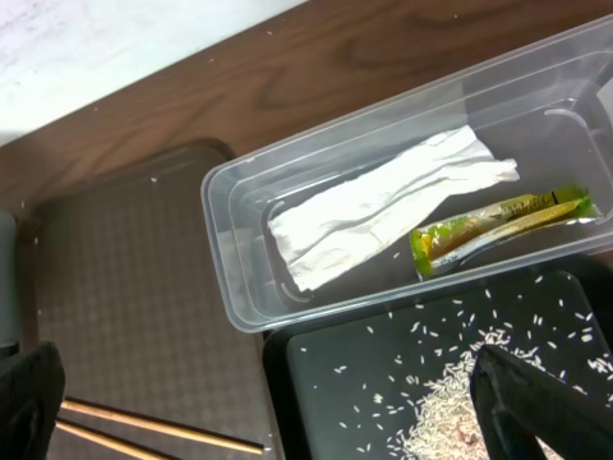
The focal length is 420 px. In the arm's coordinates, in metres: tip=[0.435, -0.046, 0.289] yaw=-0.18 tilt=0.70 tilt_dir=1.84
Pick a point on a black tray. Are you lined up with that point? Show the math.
Black tray: at (318, 394)
Where the gripper would land if lowered vertically: (378, 327)
Gap right in the image ≈ -0.055 m
Gap up in the image ≈ -0.060 m
Image right, in the arm's axes = (cos(yaw), sin(yaw)) = (cos(-0.18), sin(-0.18)) = (0.984, -0.179)
Image up, in the arm's axes = (-sin(yaw), cos(yaw)) = (0.179, 0.984)
Move = gap right × image right + gap up × image up = -0.055 × (0.984, -0.179) + (-0.060) × (0.179, 0.984) = (-0.065, -0.049) m
New position = tip + move = (0.435, -0.046) + (-0.065, -0.049) = (0.370, -0.095) m
Length of the move = √((-0.065)² + (-0.049)²) = 0.081 m
Lined up (within 0.02 m)? 0.081 ≥ 0.02, so no
